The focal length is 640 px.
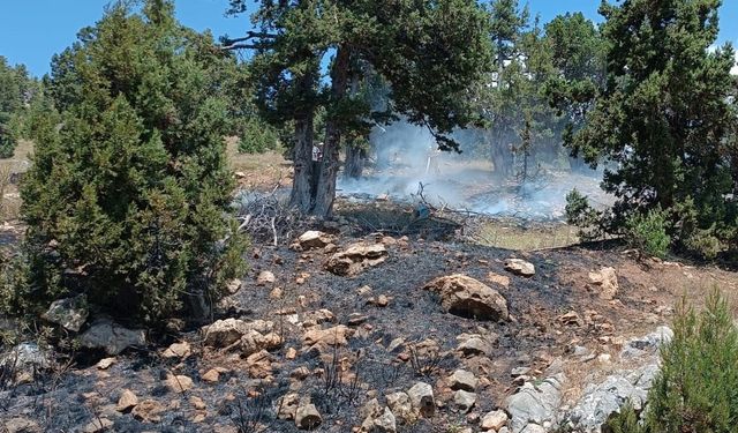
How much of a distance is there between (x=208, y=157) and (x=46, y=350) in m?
1.91

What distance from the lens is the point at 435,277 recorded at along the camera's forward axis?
260 inches

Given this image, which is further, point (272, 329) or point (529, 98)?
point (529, 98)

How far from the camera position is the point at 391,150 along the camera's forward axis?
36.9 m

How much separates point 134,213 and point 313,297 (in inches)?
80.5

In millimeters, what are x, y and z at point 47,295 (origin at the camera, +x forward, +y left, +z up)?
(4883, 2453, -599)

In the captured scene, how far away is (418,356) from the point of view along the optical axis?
506 centimetres

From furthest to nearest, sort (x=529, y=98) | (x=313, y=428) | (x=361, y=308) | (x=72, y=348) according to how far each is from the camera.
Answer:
(x=529, y=98) → (x=361, y=308) → (x=72, y=348) → (x=313, y=428)

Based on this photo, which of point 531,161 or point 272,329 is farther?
point 531,161

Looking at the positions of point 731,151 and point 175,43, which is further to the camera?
point 731,151

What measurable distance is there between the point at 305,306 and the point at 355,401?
5.64ft

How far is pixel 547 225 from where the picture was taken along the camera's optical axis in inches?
689

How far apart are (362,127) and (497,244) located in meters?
3.48

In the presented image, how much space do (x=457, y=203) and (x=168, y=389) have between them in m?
19.5

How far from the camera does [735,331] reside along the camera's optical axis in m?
3.94

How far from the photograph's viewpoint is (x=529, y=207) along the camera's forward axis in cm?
2288

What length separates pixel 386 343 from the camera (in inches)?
210

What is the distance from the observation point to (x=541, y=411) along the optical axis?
4.27m

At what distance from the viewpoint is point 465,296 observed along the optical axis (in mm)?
5891

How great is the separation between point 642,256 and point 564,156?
35112mm

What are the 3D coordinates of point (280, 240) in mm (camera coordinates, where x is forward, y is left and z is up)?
(8109, 1119, -307)

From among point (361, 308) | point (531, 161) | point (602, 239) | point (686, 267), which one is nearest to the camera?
point (361, 308)

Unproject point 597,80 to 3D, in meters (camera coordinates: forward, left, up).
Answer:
(31.72, -11.36, 6.75)
